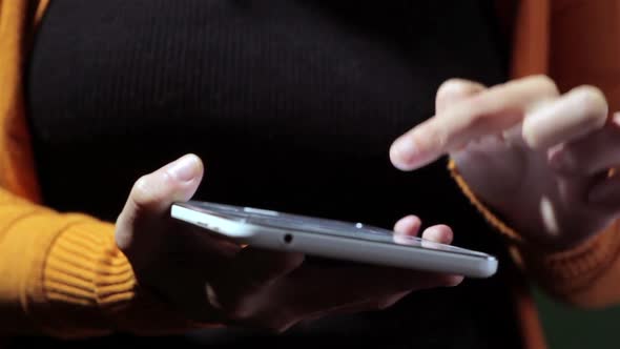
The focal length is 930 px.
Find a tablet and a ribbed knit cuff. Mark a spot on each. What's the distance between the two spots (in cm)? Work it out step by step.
Tablet: pixel (332, 239), depth ≈ 38.0 cm
Ribbed knit cuff: pixel (99, 289), depth ≈ 52.0 cm
Gap in the image plane ≈ 13.3 cm
Depth gap = 52.0 - 38.0 = 14.0 cm
Total distance = sqrt(gap in the image plane^2 + depth gap^2) = sqrt(13.3^2 + 14.0^2) = 19.3 cm
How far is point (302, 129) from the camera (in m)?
0.570
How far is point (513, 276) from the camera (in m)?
0.649
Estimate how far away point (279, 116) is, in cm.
56.7
